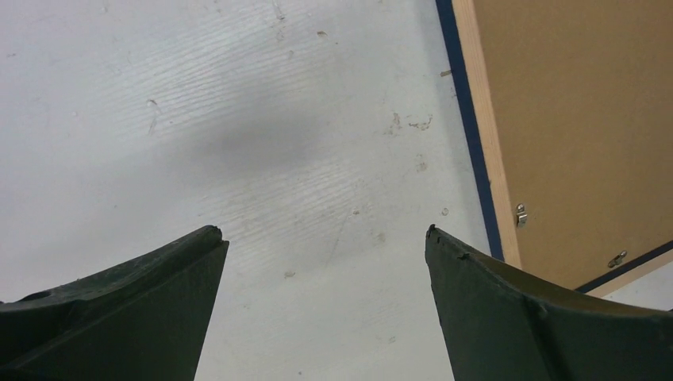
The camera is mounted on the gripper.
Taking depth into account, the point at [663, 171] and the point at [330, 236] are 0.323 m apart.
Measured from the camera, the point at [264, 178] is 0.243 m away.
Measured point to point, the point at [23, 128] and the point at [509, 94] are 0.324 m apart.
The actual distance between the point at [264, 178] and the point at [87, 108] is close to 0.114 m.
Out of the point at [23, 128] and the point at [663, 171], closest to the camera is the point at [23, 128].
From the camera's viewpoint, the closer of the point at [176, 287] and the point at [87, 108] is the point at [176, 287].
